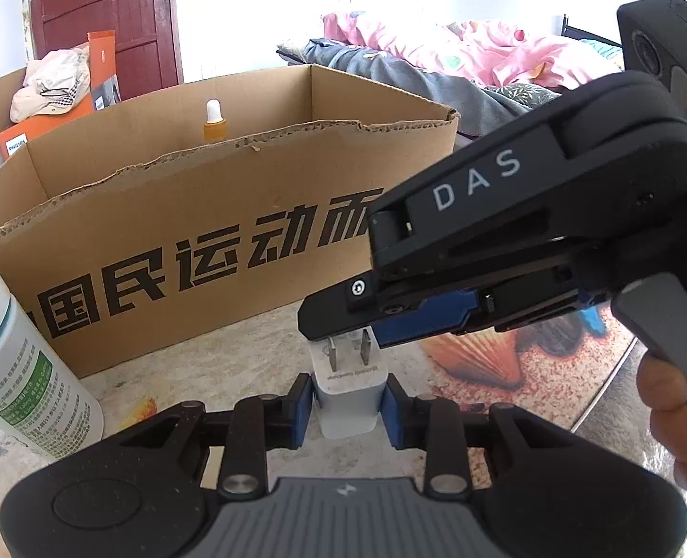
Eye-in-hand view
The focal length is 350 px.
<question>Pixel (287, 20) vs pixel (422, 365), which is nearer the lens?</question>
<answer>pixel (422, 365)</answer>
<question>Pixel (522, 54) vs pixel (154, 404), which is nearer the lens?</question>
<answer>pixel (154, 404)</answer>
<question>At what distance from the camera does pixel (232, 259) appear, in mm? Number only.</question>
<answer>174</answer>
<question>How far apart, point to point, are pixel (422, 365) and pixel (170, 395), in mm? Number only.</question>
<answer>140</answer>
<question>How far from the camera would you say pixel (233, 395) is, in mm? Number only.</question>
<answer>171</answer>
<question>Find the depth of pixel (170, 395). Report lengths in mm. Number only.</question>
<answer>167</answer>
